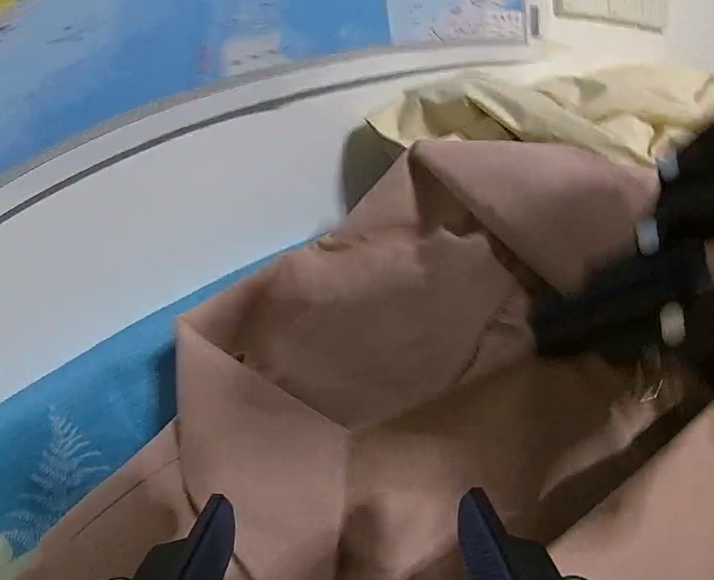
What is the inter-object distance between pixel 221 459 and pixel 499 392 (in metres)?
0.122

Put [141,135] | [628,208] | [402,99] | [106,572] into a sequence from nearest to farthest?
[106,572]
[628,208]
[141,135]
[402,99]

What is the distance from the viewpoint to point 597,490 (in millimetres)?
150

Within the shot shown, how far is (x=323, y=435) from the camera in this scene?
0.194 m

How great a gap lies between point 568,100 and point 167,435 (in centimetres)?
31.4

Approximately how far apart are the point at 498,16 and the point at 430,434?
0.307 metres

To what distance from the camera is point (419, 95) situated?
0.274 meters

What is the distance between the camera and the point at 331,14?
0.800 ft

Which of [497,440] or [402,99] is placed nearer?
[497,440]

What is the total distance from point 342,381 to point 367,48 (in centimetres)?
20.6

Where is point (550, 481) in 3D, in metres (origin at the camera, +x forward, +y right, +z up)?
(0.158, 0.076, -0.071)

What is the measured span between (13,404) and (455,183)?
0.925 feet

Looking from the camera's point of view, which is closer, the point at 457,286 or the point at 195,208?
the point at 457,286

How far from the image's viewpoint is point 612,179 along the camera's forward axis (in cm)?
18.1

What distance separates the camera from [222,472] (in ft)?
0.573

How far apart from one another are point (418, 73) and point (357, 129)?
61mm

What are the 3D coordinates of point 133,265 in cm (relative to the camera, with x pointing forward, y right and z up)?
(25.2, -13.0, 1.9)

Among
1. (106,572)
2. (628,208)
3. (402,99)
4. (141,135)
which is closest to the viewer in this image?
(106,572)

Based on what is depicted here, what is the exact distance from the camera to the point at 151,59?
0.669 feet

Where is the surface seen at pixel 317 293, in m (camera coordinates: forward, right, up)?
(0.211, -0.018, -0.001)

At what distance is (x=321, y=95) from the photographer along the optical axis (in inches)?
10.59

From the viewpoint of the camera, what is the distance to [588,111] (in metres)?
0.266
